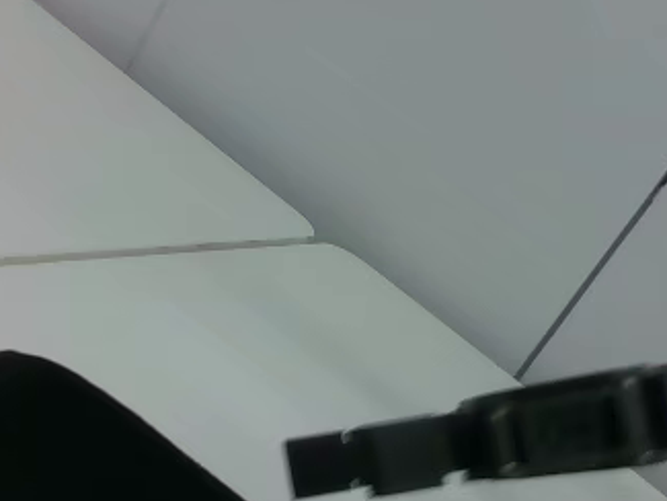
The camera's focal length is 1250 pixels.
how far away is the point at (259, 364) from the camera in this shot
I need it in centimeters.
62.9 cm
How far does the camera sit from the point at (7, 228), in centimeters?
59.6 cm
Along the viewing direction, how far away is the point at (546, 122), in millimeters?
866 mm
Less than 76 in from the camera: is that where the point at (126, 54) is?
yes
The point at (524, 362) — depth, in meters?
0.883 m
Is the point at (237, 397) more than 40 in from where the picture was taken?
no
